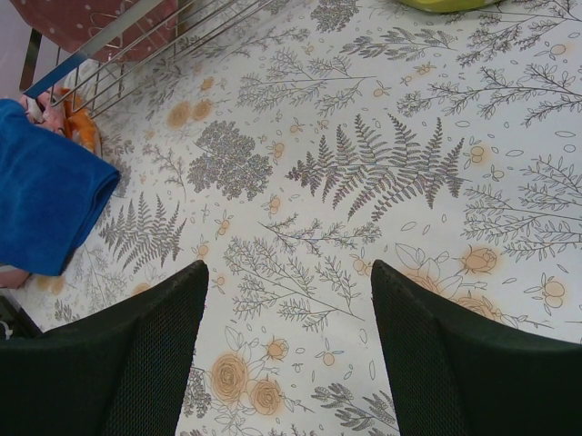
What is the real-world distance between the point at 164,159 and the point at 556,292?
0.418 m

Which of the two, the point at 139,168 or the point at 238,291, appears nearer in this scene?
the point at 238,291

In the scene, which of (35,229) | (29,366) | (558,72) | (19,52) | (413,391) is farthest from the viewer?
(19,52)

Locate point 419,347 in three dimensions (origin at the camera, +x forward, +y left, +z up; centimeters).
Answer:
(9.2, -3.3, -3.3)

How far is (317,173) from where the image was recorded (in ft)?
1.087

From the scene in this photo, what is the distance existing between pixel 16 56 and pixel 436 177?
758mm

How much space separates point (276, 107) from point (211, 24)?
207 millimetres

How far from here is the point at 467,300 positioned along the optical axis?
242 mm

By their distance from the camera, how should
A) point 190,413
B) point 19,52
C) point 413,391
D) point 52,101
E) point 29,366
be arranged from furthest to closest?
point 19,52 > point 52,101 > point 190,413 > point 413,391 > point 29,366

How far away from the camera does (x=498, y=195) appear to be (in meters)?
0.252

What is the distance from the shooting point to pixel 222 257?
35.8cm

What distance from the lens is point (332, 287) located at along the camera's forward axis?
292mm

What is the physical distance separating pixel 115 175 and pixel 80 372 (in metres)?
0.469

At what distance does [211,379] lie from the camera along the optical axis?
0.322 metres

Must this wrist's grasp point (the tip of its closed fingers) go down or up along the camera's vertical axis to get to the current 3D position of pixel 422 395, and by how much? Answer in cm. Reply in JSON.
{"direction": "down", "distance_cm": 2.5}

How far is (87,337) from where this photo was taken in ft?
0.232

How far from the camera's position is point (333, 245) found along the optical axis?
0.303 metres

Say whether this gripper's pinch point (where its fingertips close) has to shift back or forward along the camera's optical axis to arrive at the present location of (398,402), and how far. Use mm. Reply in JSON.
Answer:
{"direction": "back", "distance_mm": 39}

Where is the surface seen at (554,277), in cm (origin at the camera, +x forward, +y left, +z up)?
(22.2, -16.6, -3.5)

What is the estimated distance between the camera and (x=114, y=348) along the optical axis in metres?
0.072

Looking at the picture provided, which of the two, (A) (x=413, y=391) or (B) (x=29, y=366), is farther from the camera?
(A) (x=413, y=391)

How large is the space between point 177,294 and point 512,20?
0.332 meters

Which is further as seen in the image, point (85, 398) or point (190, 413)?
point (190, 413)

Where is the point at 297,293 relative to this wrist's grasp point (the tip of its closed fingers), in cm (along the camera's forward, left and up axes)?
(15.6, -0.7, -4.2)

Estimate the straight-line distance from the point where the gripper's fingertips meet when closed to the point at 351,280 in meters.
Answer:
0.148

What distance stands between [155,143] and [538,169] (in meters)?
0.421

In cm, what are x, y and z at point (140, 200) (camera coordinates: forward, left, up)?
(44.9, 19.0, 2.7)
